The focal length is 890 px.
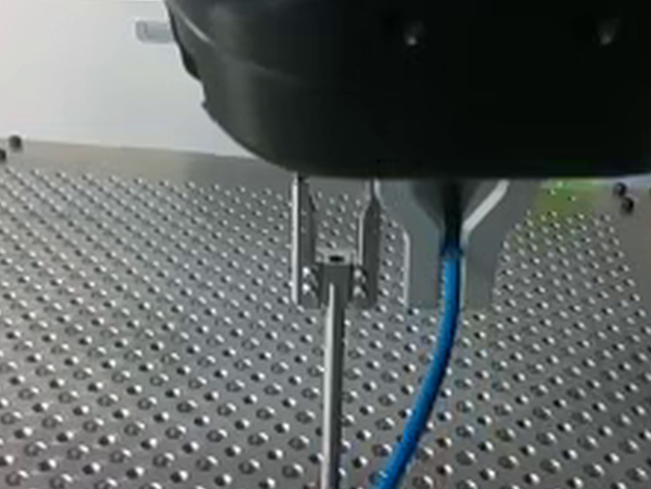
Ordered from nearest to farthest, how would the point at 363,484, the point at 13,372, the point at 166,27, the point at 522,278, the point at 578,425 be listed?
1. the point at 363,484
2. the point at 578,425
3. the point at 13,372
4. the point at 522,278
5. the point at 166,27

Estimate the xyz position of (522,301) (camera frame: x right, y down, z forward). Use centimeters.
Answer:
(12.4, 3.6, 55.3)

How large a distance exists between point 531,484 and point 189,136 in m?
0.903

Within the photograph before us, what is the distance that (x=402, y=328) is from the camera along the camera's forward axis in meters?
0.523

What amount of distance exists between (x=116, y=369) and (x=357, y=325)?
13.8cm

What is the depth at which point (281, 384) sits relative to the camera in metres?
0.471

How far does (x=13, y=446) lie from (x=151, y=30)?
0.835 meters

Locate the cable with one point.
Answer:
(419, 422)

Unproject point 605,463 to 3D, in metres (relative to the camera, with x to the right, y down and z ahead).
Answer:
(0.133, 0.105, 0.419)

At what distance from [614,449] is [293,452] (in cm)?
15.6

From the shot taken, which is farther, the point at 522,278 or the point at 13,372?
the point at 522,278

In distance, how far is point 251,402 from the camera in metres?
0.463

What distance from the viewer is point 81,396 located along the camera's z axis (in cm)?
46.0

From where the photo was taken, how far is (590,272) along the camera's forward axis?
0.590 meters

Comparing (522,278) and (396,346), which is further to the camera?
(522,278)

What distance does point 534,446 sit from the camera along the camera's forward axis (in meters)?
0.430

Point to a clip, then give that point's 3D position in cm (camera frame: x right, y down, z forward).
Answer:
[334, 278], at (0.3, 1.3, 33.7)

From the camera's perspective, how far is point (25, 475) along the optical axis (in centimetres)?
41.0

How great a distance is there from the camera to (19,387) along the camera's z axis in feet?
1.529
